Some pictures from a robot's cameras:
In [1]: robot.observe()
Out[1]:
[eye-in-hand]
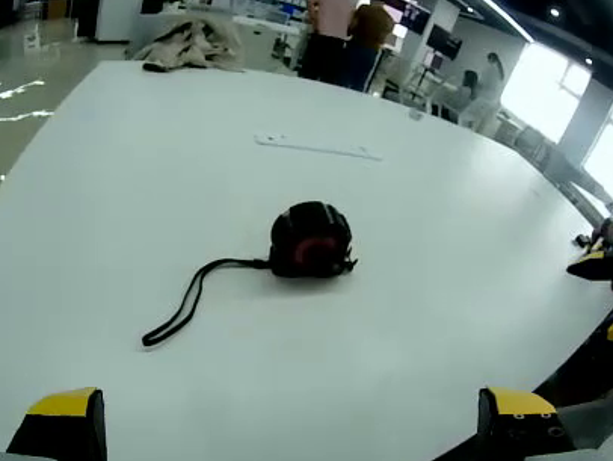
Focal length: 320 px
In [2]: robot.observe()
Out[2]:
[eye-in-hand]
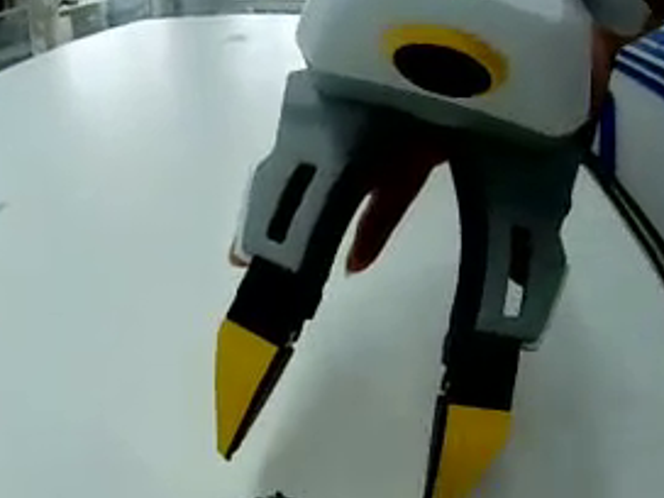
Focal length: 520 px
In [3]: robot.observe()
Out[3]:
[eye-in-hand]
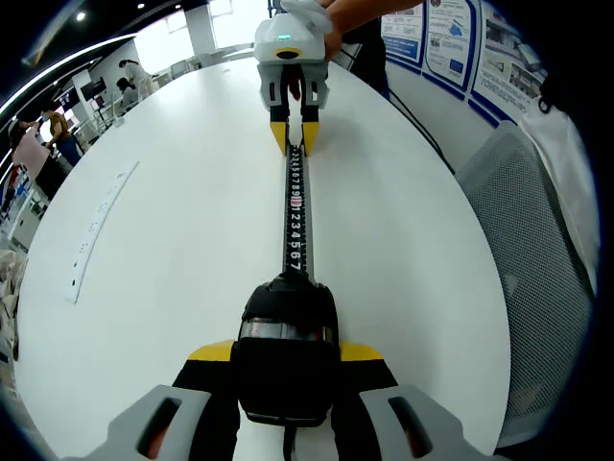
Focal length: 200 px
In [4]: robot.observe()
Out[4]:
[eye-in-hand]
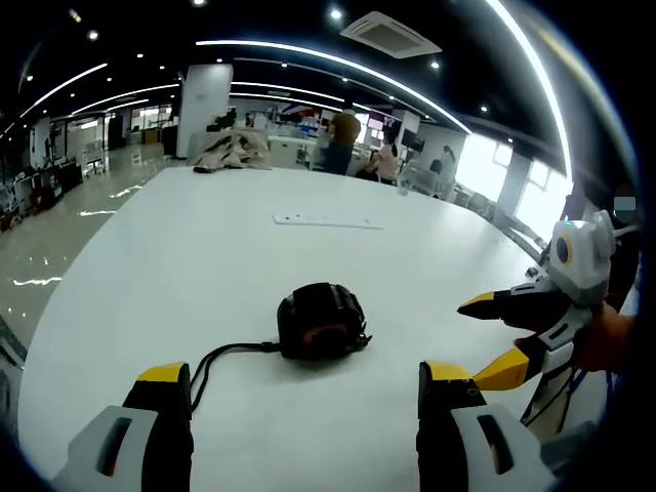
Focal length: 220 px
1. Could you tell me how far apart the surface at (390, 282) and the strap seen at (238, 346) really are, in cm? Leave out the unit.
28.5
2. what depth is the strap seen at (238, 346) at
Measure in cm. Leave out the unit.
21.6
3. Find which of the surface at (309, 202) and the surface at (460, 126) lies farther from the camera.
surface at (460, 126)
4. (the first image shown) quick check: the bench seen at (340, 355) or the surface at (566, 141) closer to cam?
bench seen at (340, 355)
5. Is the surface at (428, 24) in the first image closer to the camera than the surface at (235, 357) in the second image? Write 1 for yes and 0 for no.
0
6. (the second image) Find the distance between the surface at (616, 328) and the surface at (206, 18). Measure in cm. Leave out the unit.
171.0
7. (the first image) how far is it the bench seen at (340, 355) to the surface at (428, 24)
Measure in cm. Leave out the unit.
442.3
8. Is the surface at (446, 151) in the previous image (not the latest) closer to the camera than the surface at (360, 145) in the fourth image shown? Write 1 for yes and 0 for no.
1
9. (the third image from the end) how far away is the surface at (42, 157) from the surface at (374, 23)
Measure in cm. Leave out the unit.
51.0
